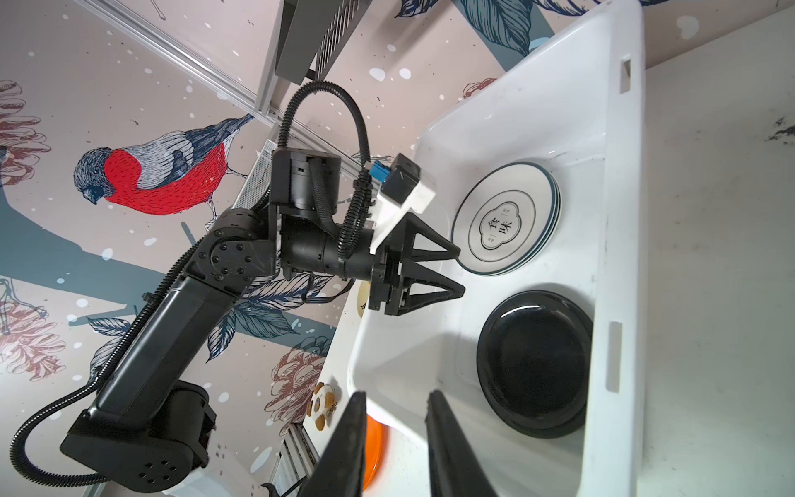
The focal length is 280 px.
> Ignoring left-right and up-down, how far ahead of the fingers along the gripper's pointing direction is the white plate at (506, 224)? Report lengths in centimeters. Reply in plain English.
Along the gripper's pointing direction, the white plate at (506, 224) lies ahead of the fingertips by 33.4 centimeters.
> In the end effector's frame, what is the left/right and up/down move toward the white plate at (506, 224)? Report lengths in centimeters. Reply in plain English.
The in-plane displacement from the gripper axis to the white plate at (506, 224) amounts to 17.4 centimeters to the right and 8.1 centimeters down.
